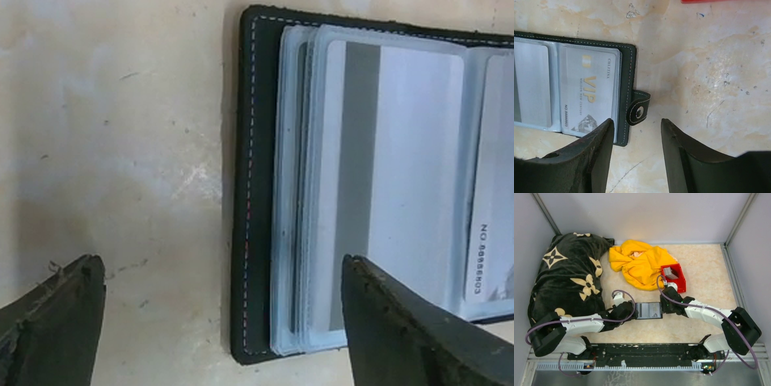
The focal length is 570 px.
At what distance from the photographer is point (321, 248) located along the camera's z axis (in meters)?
0.168

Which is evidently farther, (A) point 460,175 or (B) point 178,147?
(A) point 460,175

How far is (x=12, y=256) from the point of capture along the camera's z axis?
14.1 cm

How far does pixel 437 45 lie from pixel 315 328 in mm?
95

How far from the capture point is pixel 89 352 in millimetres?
129

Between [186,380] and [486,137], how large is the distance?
127 millimetres

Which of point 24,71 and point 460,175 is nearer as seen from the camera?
point 24,71

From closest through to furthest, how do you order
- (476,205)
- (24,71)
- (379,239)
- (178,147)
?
1. (24,71)
2. (178,147)
3. (379,239)
4. (476,205)

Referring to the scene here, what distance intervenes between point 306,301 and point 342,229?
24 millimetres

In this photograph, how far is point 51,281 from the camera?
4.69 inches

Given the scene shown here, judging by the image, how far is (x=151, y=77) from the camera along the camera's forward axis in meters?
0.152

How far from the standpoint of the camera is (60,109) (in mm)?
142

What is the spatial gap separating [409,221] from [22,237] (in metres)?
0.116

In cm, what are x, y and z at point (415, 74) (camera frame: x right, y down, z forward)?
(4.8, -3.6, 17.6)

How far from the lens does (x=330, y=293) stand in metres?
0.171

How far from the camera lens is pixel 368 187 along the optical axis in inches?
6.81

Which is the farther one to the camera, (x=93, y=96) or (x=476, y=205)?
(x=476, y=205)

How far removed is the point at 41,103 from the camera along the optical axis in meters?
0.140

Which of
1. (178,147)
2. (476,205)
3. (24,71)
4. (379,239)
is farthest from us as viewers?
(476,205)

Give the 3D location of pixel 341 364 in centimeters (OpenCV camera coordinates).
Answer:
(2.8, 5.7, 19.2)

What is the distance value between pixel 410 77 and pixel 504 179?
56 mm

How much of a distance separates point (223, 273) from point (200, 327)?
1.7cm

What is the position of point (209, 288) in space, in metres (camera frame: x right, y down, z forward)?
(-0.014, 0.028, 0.167)
